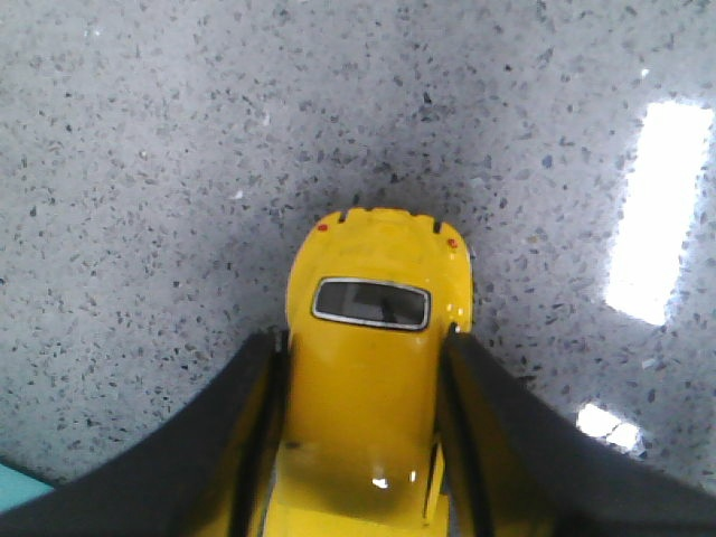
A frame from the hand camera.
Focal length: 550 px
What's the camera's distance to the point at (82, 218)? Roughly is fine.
0.19 metres
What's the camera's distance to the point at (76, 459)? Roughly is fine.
0.19 metres
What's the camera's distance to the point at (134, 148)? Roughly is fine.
0.18 metres
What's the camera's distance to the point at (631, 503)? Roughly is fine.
0.06 metres
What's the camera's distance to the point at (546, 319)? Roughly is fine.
0.15 metres
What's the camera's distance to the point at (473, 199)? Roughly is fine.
0.15 metres
